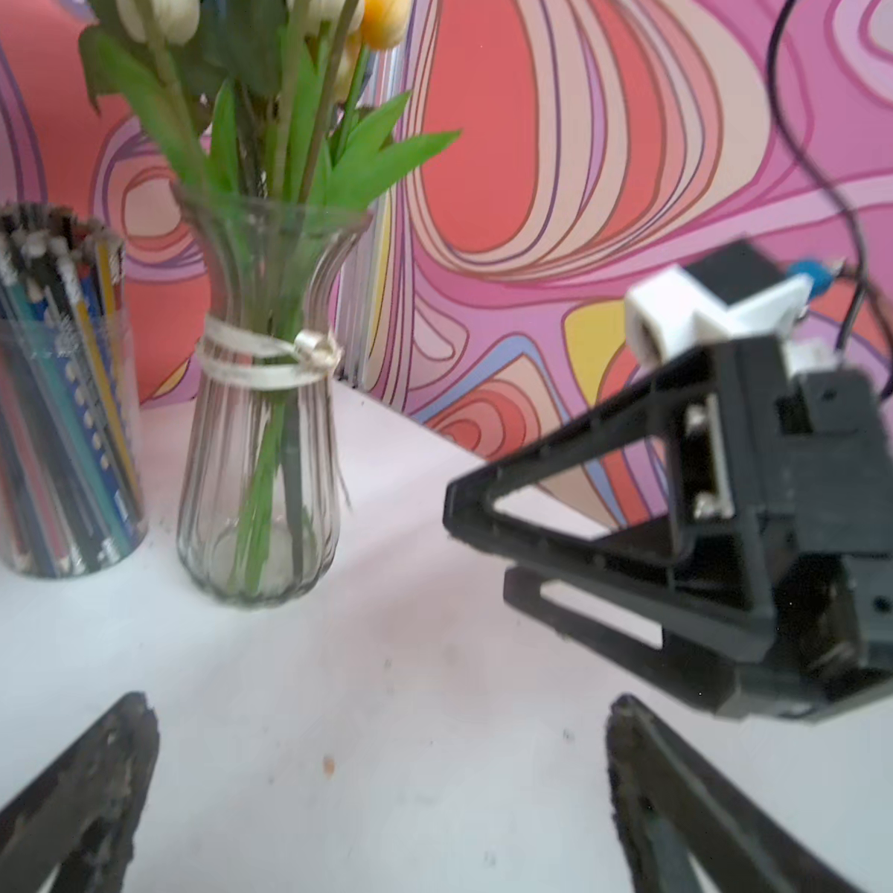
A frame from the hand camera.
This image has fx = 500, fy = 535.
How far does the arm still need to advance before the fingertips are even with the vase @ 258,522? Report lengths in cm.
I'd say 17.2 centimetres.
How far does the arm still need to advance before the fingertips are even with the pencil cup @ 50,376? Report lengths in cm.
I'd say 18.0 centimetres.
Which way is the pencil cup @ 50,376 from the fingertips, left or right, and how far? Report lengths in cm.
Should be 16.5 centimetres left.
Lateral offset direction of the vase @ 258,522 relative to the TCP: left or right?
Going by the photo, left.
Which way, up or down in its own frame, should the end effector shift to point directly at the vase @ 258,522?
It's down in the gripper's frame.
